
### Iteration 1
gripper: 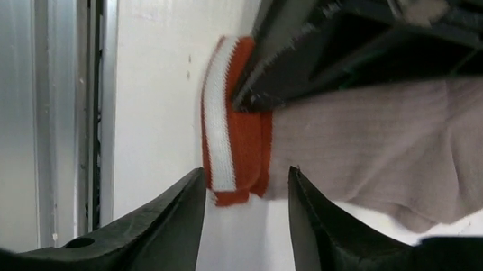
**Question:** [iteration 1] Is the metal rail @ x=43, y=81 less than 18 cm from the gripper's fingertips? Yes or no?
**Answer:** Yes


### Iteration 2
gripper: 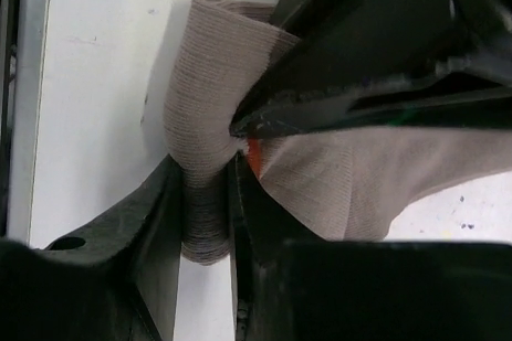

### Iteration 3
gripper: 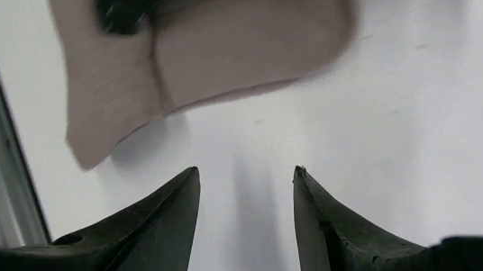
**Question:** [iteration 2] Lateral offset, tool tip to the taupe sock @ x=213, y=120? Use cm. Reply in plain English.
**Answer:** To be in line with the taupe sock @ x=213, y=120, the fingertips should slide 0.3 cm to the right.


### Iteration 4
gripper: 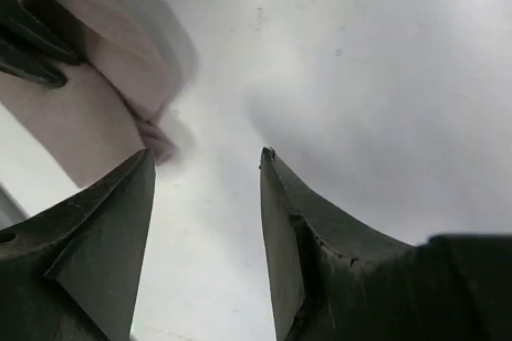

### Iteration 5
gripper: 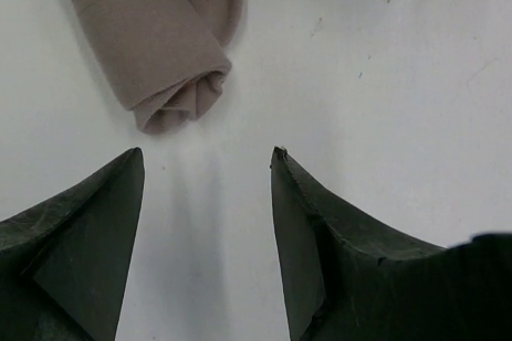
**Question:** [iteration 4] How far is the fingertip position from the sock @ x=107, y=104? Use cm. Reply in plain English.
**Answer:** The distance separating the sock @ x=107, y=104 from the fingertips is 6.3 cm.

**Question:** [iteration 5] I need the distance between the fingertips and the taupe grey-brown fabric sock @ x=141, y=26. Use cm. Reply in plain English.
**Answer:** Measured from the fingertips, the taupe grey-brown fabric sock @ x=141, y=26 is 5.7 cm away.

